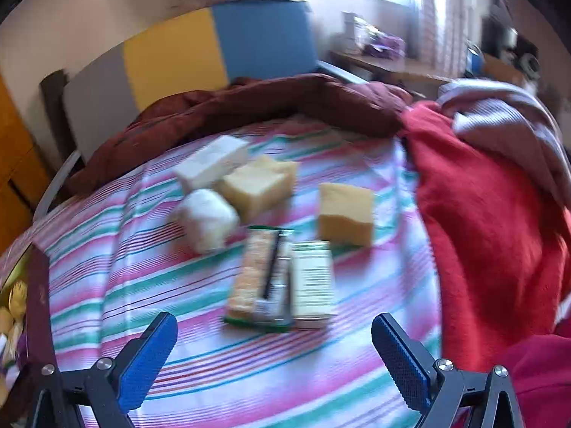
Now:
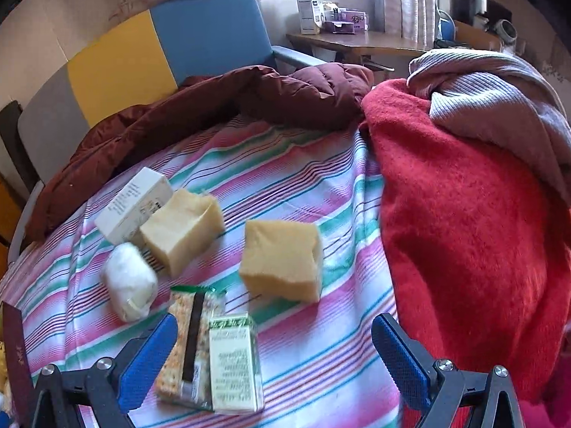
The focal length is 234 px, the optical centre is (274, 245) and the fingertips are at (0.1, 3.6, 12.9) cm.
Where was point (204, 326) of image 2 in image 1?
[282, 254]
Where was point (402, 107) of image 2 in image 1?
[435, 123]
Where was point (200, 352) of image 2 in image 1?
[277, 275]
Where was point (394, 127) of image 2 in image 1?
[428, 136]
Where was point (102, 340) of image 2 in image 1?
[162, 273]
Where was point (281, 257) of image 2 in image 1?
[351, 206]
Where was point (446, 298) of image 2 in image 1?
[466, 251]
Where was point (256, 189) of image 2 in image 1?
[319, 169]
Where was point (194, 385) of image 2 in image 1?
[270, 302]
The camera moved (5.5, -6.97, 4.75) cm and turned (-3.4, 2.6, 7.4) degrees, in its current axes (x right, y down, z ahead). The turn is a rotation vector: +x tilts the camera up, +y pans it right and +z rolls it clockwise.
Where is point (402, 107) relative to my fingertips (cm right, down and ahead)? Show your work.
In image 1: (435, 123)
Lens distortion: too large to triangulate
Estimated depth ≈ 20.1 cm
Right of the camera ≈ 14.6 cm
Down from the camera ≈ -15.7 cm
From the fingertips = (right, down, depth) - fingertips = (14.6, -15.7, 20.1) - (0.1, 3.6, 12.9) = (14.5, -19.3, 7.2) cm
Between the fingers? no
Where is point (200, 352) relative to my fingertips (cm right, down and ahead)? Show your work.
In image 1: (277, 275)
Lens distortion: too large to triangulate
Estimated depth ≈ 16.0 cm
Right of the camera ≈ -5.7 cm
Down from the camera ≈ 8.2 cm
From the fingertips = (right, down, depth) - fingertips = (-5.7, 8.2, 16.0) - (0.1, 3.6, 12.9) = (-5.8, 4.6, 3.1) cm
Between the fingers? no
